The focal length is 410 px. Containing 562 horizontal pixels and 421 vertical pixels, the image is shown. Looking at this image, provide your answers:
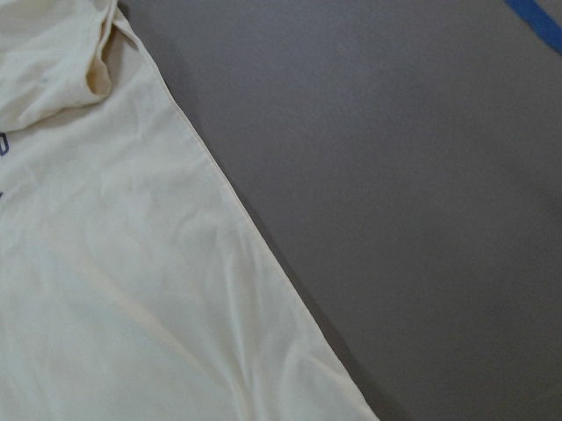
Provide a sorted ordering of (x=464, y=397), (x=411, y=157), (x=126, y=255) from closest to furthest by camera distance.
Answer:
1. (x=464, y=397)
2. (x=411, y=157)
3. (x=126, y=255)

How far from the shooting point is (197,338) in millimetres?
207

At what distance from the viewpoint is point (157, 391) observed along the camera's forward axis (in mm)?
208

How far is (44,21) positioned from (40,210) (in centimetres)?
12.7

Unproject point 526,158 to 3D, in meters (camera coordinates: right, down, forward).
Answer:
(0.111, -0.023, 0.184)

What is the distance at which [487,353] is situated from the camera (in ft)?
0.574

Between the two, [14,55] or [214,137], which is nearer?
[214,137]

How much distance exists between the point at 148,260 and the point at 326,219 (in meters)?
0.099

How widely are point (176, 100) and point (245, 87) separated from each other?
0.140ft

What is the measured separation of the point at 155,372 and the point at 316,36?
198 millimetres

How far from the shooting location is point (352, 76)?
0.212 m

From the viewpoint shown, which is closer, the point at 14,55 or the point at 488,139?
the point at 488,139

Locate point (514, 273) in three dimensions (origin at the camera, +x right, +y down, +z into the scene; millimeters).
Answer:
(101, 28, 177)

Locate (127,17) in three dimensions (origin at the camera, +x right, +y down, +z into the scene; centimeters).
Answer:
(-9.9, -12.3, 26.0)

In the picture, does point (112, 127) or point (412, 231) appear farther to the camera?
point (112, 127)

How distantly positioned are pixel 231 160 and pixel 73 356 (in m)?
0.139

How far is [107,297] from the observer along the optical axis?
223mm

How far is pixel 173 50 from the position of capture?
0.805 ft

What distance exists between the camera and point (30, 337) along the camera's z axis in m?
0.233

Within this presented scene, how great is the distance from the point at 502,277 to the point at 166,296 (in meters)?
0.163

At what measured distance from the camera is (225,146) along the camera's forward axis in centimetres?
22.5

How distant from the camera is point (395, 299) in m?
0.189

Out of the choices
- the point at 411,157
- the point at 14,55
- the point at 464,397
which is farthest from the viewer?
the point at 14,55
